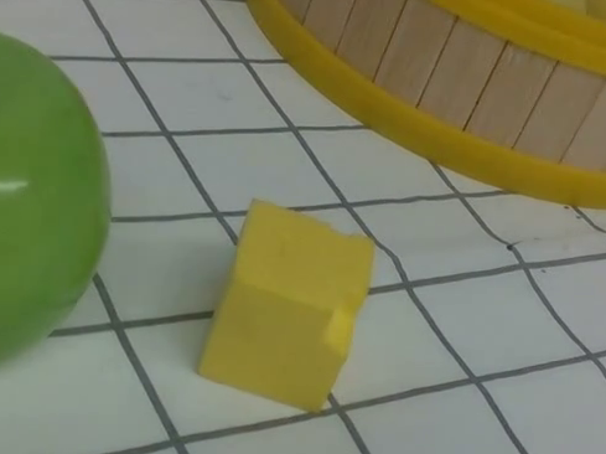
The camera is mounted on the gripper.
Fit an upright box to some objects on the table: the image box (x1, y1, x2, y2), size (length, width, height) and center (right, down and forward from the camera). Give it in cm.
yellow cube: [198, 200, 374, 412]; [3.3, 3.3, 3.3]; [-0.5, 2.2, 28.4] cm

